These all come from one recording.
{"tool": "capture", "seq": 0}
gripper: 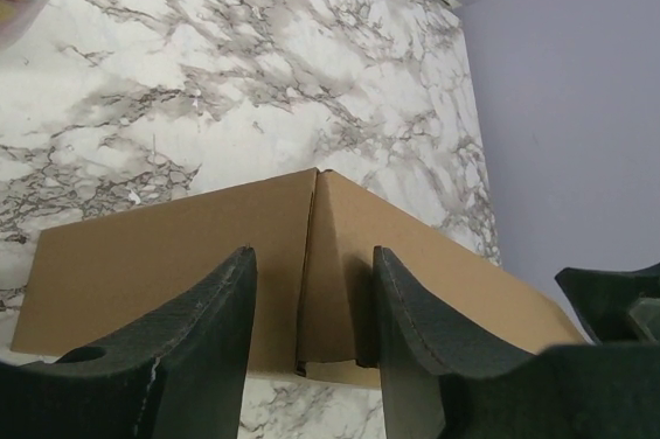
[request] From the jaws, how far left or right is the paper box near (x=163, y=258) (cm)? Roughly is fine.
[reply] It's 6 cm to the left.
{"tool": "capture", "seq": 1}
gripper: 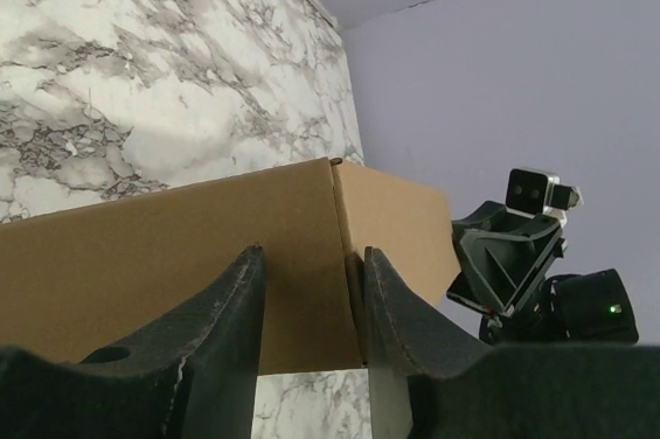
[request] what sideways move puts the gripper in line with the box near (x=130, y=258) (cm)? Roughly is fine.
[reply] 6 cm to the left, roughly.
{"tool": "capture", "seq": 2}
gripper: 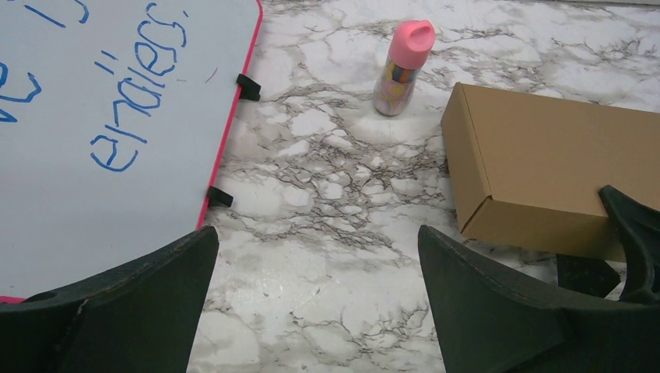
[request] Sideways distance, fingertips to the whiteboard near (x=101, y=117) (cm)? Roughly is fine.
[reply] About 19 cm to the left, I think.
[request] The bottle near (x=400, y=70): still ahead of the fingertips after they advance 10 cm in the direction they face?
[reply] yes
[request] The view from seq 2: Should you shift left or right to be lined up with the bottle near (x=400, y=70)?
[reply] Easy: right.
